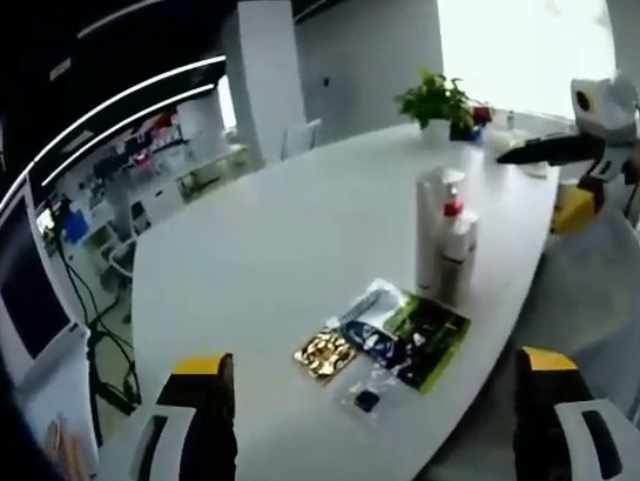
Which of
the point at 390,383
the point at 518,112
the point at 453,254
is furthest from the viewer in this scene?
the point at 518,112

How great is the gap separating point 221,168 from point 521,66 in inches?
177.70

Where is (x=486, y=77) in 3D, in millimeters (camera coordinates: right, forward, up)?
(1419, 1517, 1537)

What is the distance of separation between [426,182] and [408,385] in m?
0.216

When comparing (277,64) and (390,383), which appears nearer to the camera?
(390,383)

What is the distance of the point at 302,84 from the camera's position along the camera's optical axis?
3.129 m

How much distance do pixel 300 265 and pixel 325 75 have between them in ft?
10.608

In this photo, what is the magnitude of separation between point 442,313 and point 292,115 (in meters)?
2.955

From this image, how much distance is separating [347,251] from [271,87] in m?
2.670

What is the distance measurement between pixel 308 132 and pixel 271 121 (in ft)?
4.769

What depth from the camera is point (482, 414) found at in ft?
0.549

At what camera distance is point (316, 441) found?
0.641 feet

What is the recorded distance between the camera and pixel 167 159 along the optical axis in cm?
234.3

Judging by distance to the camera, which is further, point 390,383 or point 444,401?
point 390,383

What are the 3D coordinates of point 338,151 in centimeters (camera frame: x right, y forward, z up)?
(8.2, 116.8, 43.9)

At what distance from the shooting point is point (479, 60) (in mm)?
1470

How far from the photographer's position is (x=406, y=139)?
1182 mm

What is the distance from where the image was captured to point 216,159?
7.139ft

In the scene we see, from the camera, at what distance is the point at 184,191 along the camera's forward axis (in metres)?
3.960

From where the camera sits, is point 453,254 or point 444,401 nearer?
point 444,401

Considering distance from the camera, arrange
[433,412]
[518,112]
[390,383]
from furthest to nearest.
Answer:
1. [518,112]
2. [390,383]
3. [433,412]

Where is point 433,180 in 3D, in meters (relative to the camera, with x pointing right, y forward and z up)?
(0.116, 0.234, 0.064)

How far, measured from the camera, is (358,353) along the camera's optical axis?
0.277 m
